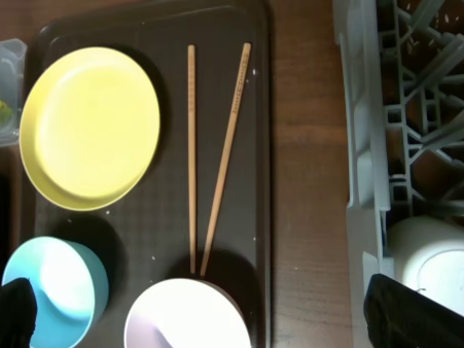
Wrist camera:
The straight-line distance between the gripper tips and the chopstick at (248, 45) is thirty centimetres.
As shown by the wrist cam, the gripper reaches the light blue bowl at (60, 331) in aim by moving down.
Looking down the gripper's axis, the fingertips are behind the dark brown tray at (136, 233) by twenty-four centimetres.
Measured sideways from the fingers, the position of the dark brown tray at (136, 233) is six centimetres left.
